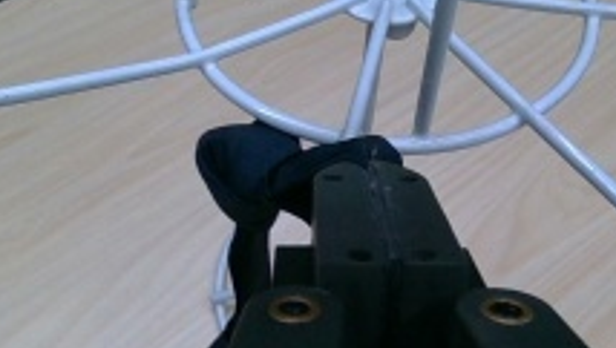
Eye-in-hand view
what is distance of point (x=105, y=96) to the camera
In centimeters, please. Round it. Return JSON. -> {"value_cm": 40}
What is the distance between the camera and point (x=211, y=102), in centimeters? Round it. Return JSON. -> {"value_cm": 40}
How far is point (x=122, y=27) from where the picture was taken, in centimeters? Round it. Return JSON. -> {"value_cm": 44}
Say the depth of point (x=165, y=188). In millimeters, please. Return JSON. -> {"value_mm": 363}
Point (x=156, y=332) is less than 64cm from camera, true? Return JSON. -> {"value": true}
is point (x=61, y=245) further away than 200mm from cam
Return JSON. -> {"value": true}
